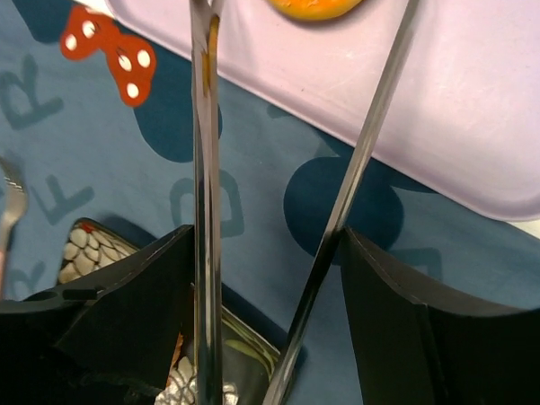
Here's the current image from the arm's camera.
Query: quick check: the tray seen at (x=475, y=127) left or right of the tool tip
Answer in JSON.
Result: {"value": "right"}
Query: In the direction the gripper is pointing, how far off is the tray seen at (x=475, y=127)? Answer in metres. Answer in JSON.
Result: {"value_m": 0.062}
